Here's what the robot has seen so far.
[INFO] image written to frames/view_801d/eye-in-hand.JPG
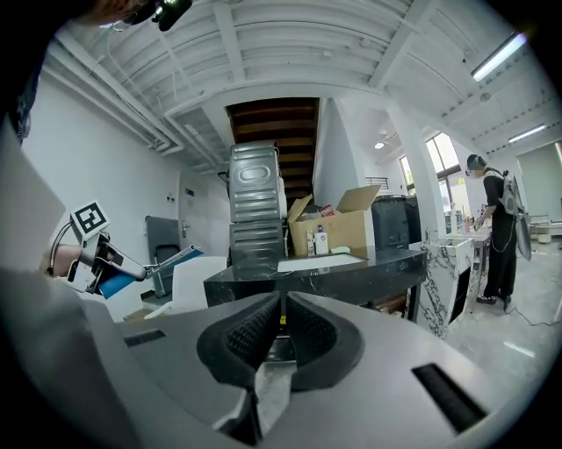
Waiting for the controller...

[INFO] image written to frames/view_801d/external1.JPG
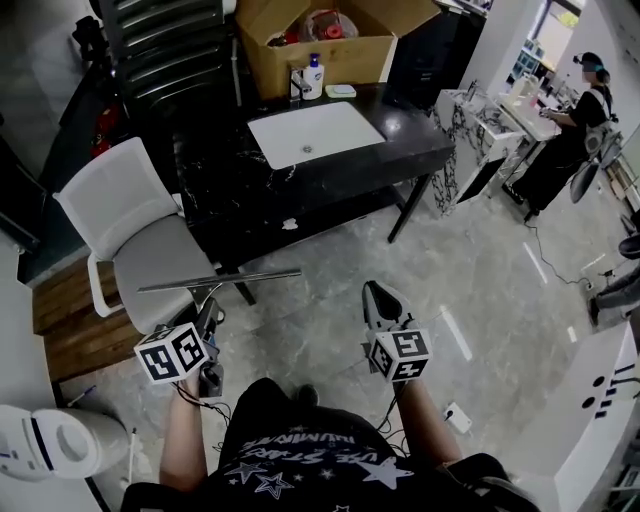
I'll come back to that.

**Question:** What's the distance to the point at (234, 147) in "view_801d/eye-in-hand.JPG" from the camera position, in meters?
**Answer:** It's roughly 1.27 m from the lens.

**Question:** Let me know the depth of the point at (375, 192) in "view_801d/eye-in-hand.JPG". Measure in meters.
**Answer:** About 0.93 m.

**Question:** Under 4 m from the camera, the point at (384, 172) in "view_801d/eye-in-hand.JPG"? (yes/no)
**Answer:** yes

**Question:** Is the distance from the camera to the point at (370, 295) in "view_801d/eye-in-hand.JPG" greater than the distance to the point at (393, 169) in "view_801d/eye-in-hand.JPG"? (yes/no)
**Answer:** no

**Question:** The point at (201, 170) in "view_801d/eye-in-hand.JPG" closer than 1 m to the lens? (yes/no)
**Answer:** no

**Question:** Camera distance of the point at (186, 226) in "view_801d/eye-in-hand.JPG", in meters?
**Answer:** About 2.43 m.

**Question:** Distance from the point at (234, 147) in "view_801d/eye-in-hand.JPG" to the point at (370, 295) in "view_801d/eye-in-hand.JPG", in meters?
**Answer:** Just about 1.65 m.

